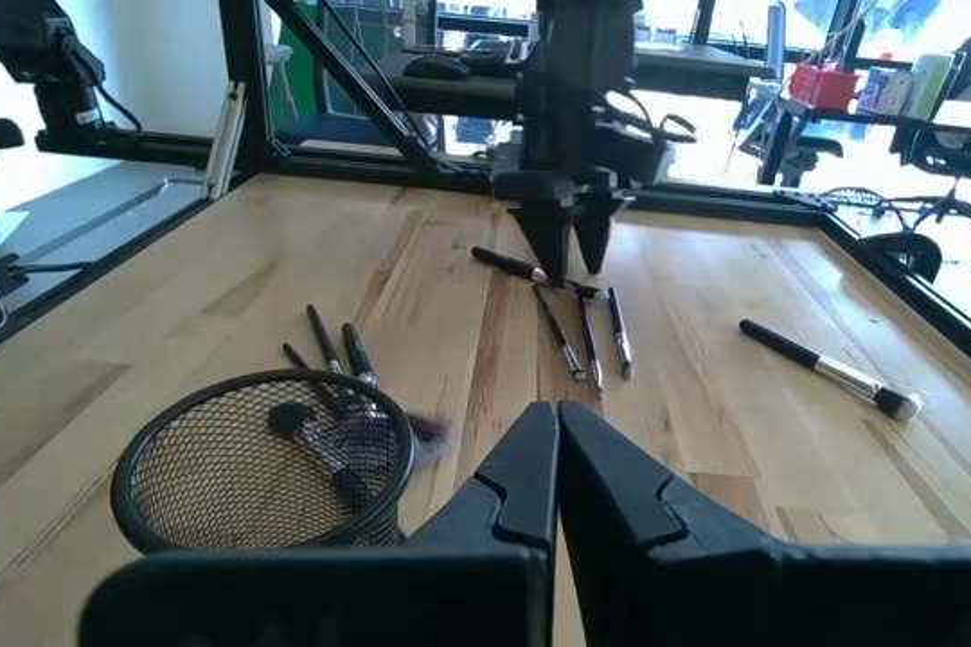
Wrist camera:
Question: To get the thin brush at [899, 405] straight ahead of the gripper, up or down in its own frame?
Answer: down

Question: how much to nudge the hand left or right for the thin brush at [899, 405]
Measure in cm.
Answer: 25.9 right

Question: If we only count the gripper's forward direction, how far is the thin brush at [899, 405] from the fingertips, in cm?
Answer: 25.3

